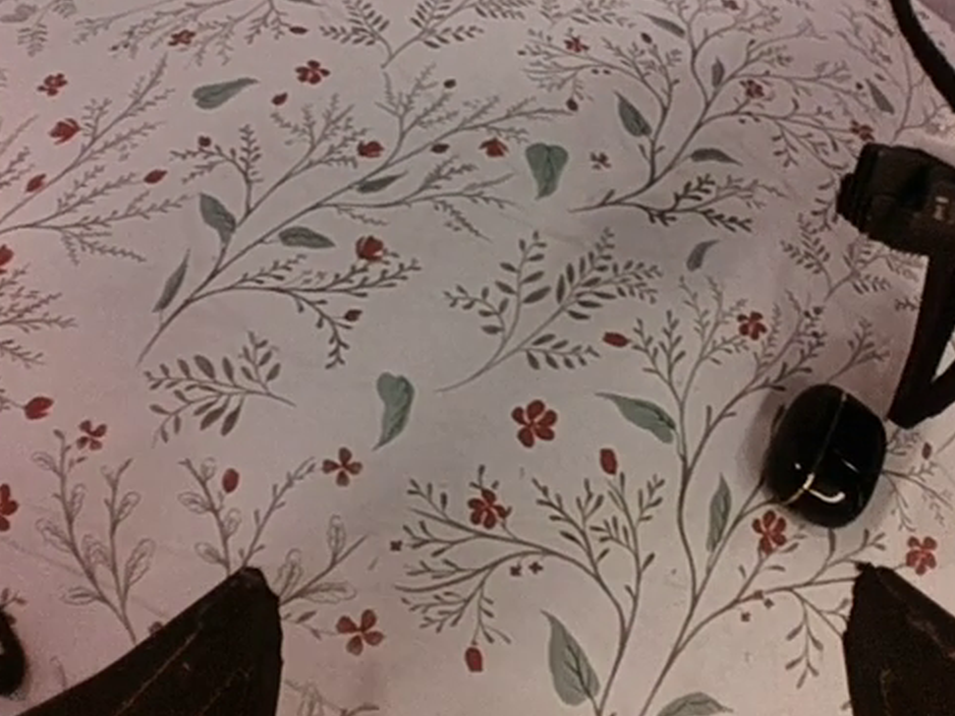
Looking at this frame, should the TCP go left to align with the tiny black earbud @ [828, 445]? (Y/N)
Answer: N
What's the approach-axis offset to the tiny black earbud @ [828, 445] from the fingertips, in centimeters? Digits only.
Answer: 11.4
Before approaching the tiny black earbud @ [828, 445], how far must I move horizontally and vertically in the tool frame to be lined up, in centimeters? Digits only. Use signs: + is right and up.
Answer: [9.6, -6.5]
